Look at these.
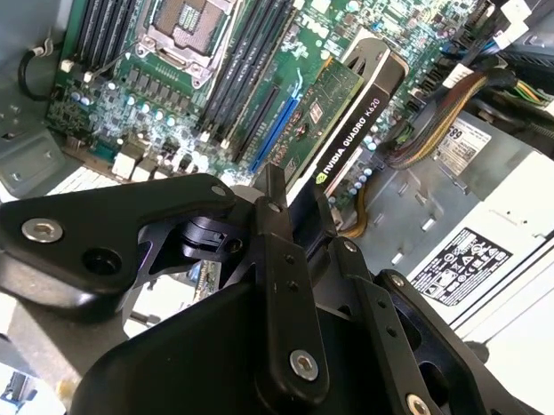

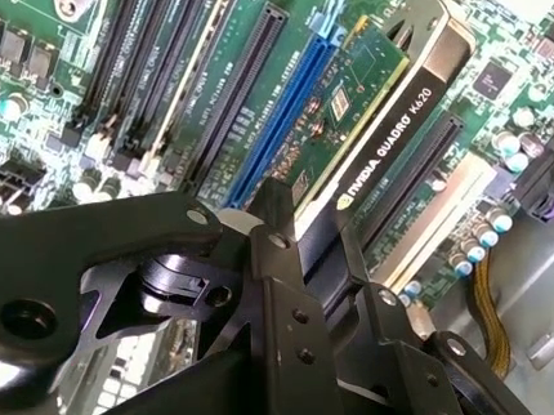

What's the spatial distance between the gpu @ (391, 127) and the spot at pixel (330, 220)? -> 3.2 centimetres.
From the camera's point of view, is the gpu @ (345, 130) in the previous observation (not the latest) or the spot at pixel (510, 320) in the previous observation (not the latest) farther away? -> The spot at pixel (510, 320) in the previous observation (not the latest).
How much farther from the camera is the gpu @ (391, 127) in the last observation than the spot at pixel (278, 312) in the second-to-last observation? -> 7.7 centimetres.
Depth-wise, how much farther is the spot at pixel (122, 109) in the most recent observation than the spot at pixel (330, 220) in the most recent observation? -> 5.8 centimetres.
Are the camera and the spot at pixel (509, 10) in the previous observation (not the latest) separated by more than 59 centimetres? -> Nope.
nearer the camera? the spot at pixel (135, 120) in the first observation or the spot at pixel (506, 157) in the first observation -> The spot at pixel (506, 157) in the first observation.
